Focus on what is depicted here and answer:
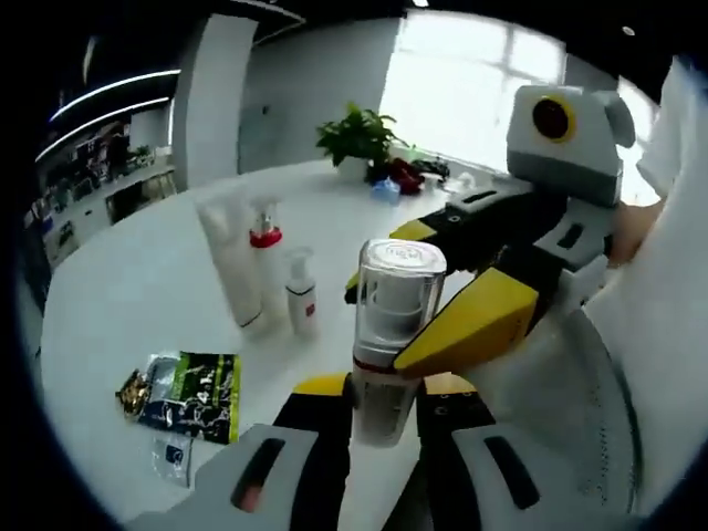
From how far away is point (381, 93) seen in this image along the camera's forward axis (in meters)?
1.836

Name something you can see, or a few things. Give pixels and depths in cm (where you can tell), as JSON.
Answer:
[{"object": "round white table", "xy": [122, 288]}, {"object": "red-collared spray bottle", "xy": [266, 257], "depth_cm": 24.4}, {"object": "white tube", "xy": [232, 260], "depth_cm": 20.5}, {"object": "small white bottle", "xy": [301, 305], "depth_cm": 24.9}, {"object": "potted plant", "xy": [356, 133], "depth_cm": 86.0}, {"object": "clear cap", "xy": [389, 326]}]

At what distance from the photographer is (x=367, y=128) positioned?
850 mm

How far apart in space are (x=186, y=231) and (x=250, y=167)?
9.709 ft

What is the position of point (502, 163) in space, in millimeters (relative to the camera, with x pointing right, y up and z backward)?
(1161, 1006, -1759)

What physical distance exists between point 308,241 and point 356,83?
2323mm

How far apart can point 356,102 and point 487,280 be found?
2.596 m

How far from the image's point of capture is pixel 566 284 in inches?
2.53

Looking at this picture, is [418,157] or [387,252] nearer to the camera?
[387,252]

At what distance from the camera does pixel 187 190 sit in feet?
2.474

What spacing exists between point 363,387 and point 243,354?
0.237 metres

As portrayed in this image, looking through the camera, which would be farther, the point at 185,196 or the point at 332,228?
the point at 185,196

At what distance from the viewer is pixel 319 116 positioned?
2.150m

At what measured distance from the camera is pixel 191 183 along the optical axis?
71.49 inches

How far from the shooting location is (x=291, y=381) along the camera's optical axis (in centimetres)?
23.5

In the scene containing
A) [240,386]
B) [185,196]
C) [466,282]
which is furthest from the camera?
[185,196]

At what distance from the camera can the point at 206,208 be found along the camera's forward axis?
16.1 cm

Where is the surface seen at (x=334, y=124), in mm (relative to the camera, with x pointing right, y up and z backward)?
(-179, 634, -848)
